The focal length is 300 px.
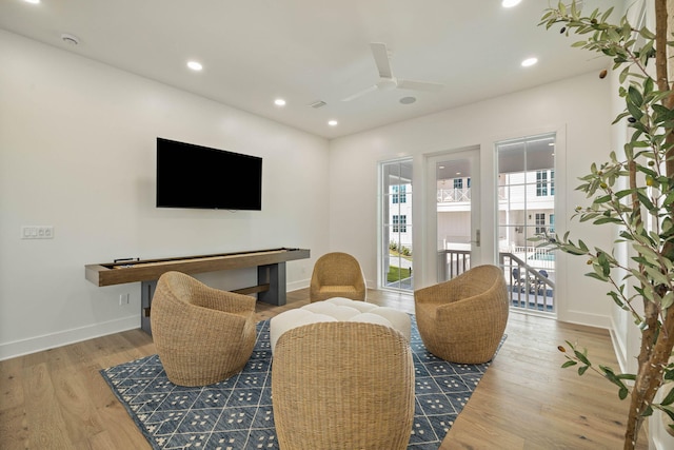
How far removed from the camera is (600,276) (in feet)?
2.86

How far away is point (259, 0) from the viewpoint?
93.1 inches

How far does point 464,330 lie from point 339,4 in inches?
110

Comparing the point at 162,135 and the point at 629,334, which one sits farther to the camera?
the point at 162,135

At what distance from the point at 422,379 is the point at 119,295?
3.27 m

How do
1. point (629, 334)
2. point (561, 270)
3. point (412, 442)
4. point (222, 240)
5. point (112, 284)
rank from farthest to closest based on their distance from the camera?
point (222, 240) > point (561, 270) > point (112, 284) > point (629, 334) > point (412, 442)

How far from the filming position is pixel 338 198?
5879 mm

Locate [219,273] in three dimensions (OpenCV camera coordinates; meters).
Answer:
(-1.62, 0.67, 4.17)

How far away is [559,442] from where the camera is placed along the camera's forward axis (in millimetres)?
1669

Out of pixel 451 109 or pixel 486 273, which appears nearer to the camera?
pixel 486 273

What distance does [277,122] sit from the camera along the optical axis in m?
5.05

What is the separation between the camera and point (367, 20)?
260 cm

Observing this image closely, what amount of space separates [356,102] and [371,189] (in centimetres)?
160

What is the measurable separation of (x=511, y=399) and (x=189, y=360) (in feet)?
7.32

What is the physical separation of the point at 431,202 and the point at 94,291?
14.7ft

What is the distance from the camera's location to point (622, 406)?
77.2 inches

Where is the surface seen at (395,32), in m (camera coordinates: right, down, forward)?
(0.53, -1.75, 2.75)

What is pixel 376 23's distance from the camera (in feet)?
8.65

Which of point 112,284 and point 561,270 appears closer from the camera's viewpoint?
point 112,284

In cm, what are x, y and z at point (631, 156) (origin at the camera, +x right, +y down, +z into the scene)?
(88, -20, 90)

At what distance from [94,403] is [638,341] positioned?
3672mm

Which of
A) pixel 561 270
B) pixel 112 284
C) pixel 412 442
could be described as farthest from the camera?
pixel 561 270

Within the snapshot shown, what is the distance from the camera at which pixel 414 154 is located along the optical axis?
16.0 feet
